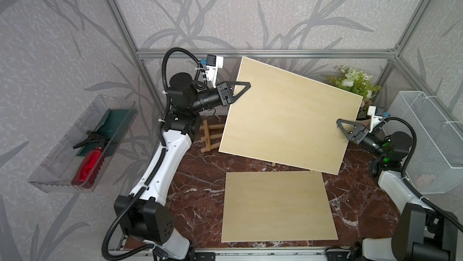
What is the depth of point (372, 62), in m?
1.01
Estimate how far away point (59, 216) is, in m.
0.61
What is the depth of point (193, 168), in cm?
100.6
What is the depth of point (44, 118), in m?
0.57
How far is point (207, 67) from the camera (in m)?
0.59
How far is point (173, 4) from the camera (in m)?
0.82
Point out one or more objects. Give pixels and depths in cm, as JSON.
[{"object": "red spray bottle", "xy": [85, 174], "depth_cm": 57.0}, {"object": "green sheet in tray", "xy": [117, 125], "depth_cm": 68.7}]
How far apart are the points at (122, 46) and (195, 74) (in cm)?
53.7
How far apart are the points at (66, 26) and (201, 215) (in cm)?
78.5
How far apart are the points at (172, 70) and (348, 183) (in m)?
1.01
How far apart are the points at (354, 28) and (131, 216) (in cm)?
104.0
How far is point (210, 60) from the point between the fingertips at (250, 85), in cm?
13.4
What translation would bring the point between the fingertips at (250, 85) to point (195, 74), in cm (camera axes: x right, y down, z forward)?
-15.4, -2.3, -4.0
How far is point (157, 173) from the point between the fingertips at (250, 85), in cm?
35.3
